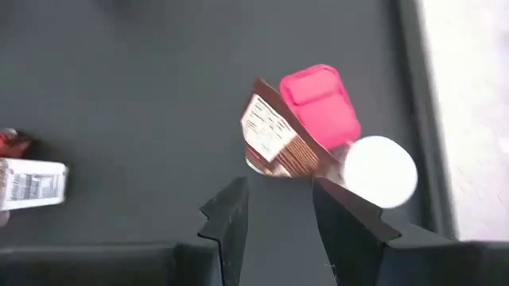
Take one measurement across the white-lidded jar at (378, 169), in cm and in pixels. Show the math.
Actual size ≈ 4.9 cm
Edge pixels: (348, 152), (414, 190)
Size in the image = √((414 − 348)² + (190 − 152)²) = 76 px
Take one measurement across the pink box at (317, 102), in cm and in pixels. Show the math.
Actual size ≈ 6.5 cm
Edge pixels: (304, 70), (336, 147)
Size in the image = √((336 − 304)² + (147 − 70)²) = 83 px
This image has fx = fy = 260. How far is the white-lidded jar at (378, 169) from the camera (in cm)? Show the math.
Depth = focal length × actual size / size in the image = 260 × 4.9 / 76 = 16.8 cm
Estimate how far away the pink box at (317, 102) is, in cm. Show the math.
Depth = focal length × actual size / size in the image = 260 × 6.5 / 83 = 20.4 cm
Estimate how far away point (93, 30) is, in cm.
29.7
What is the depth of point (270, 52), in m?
0.294
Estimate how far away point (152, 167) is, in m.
0.277
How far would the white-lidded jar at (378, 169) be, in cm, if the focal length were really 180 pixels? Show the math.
Depth = focal length × actual size / size in the image = 180 × 4.9 / 76 = 11.6 cm
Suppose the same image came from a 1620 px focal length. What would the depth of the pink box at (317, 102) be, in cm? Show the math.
Depth = focal length × actual size / size in the image = 1620 × 6.5 / 83 = 126.9 cm
